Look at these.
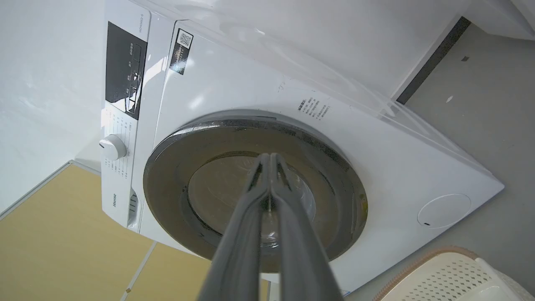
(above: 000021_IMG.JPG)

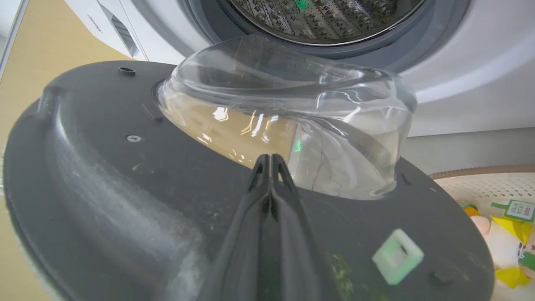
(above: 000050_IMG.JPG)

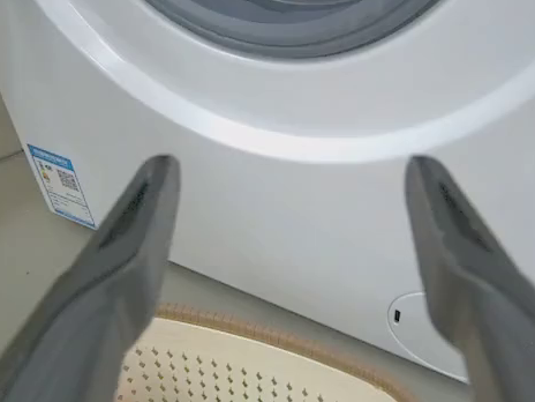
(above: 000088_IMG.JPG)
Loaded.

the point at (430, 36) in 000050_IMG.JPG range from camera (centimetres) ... 23.5
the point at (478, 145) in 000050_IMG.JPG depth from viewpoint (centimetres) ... 42.8
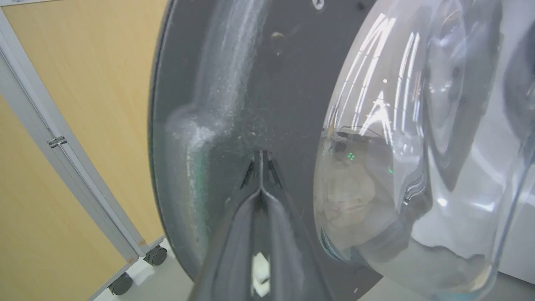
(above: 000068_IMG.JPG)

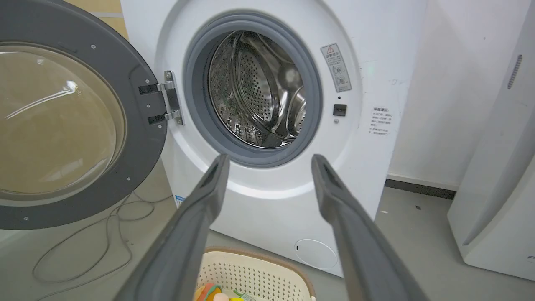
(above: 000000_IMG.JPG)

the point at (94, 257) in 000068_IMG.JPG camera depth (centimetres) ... 52.1
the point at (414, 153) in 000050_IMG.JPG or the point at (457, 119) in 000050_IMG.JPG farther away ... point at (414, 153) in 000050_IMG.JPG
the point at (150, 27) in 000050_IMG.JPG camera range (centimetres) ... 31.3
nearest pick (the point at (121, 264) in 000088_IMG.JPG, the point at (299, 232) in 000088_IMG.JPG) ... point at (121, 264) in 000088_IMG.JPG
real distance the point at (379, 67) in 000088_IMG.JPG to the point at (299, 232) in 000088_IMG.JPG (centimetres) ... 17.5
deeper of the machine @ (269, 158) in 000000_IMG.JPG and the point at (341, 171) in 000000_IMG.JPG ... machine @ (269, 158) in 000000_IMG.JPG
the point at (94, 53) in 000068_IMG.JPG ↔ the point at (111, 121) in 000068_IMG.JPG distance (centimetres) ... 14.7
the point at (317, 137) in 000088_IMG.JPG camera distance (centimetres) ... 43.4
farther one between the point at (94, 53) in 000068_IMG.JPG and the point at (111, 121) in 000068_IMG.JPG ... point at (111, 121) in 000068_IMG.JPG
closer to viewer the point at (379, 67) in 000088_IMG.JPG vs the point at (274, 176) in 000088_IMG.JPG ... point at (379, 67) in 000088_IMG.JPG
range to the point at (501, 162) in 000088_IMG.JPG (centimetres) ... 35.3
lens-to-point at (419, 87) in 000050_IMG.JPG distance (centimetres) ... 33.2
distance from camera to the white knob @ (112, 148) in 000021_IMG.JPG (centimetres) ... 42.8
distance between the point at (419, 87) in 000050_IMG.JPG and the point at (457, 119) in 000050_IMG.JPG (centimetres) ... 14.8
